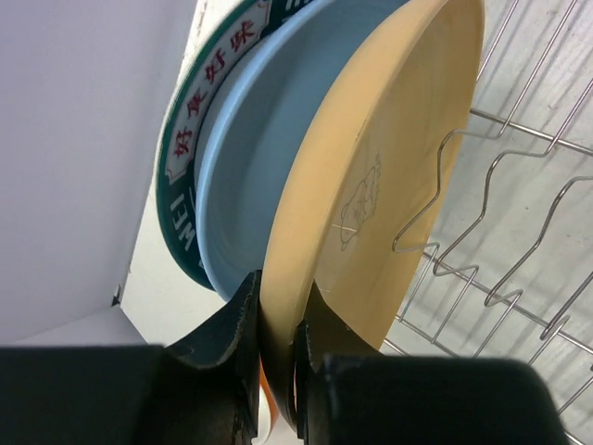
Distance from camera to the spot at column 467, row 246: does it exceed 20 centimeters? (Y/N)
Y
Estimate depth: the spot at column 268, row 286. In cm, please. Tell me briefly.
Looks like 9.9 centimeters.
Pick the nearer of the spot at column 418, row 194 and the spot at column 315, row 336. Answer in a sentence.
It's the spot at column 315, row 336.
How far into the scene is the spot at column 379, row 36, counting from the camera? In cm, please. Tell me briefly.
9.2 centimeters from the camera.
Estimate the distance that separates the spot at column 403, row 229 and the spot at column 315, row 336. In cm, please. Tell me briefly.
approx 15.5 centimeters
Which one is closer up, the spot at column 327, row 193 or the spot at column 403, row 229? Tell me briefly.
the spot at column 327, row 193
